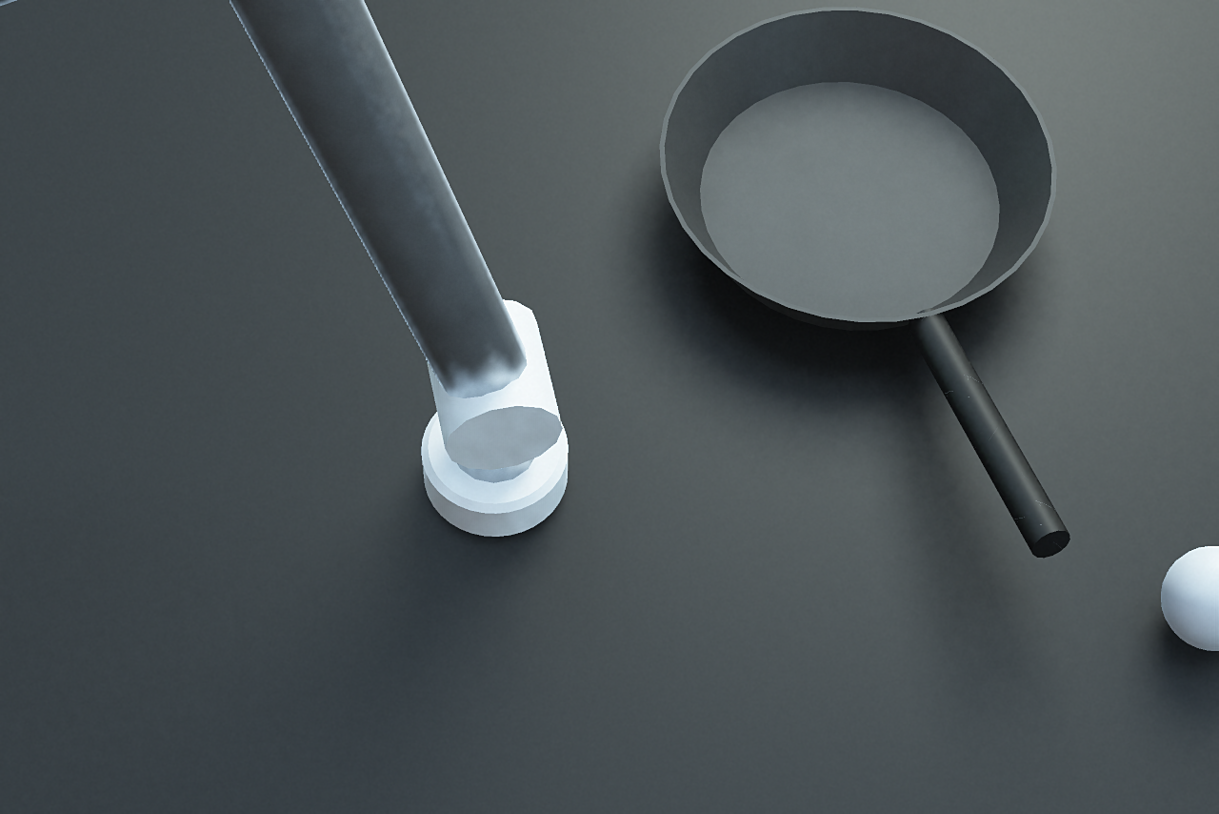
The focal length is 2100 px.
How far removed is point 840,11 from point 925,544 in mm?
360

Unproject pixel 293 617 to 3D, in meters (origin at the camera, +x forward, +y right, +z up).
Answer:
(1.150, -0.173, -0.115)

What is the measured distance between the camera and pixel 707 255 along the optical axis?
122.8cm

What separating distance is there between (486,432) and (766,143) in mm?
338

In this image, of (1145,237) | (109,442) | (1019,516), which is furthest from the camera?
(1145,237)

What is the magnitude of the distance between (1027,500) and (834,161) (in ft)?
0.97

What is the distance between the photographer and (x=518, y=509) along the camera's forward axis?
3.784 feet

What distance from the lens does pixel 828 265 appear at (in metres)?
1.28

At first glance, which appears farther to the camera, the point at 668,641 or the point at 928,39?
the point at 928,39

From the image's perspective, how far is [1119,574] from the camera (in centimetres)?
117.6

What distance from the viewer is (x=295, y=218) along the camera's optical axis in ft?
4.23

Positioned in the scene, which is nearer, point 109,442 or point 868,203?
point 109,442

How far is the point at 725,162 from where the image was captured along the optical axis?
4.317 feet

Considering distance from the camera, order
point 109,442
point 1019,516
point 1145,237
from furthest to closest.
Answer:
1. point 1145,237
2. point 109,442
3. point 1019,516

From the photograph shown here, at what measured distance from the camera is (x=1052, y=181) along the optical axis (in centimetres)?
126.3

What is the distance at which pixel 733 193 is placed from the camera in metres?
1.30

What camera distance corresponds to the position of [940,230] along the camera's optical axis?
1293mm

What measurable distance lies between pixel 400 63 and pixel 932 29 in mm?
340

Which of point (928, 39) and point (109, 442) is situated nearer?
point (109, 442)

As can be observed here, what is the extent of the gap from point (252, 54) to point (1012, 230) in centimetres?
49.7

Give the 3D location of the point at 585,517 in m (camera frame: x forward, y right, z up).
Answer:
(1.187, -0.014, -0.062)

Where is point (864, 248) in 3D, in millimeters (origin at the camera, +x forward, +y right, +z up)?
(1284, 156, 97)

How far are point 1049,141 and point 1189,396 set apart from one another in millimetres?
177
